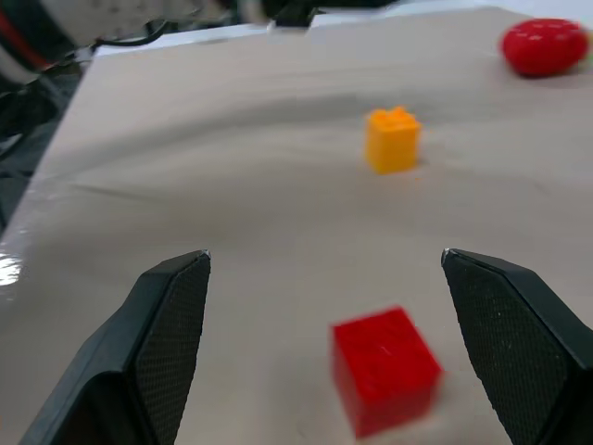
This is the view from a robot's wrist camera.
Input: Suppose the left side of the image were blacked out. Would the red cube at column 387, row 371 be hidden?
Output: no
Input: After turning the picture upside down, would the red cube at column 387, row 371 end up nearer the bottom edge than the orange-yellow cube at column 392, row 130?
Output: no
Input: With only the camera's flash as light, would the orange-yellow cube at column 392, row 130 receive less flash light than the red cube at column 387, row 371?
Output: yes
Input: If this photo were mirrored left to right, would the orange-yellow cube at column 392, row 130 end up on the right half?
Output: no
